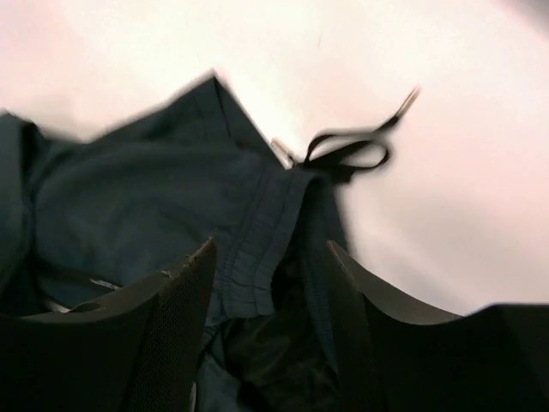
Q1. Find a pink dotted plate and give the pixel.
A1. No pink dotted plate visible

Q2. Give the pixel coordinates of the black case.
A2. Not in this picture

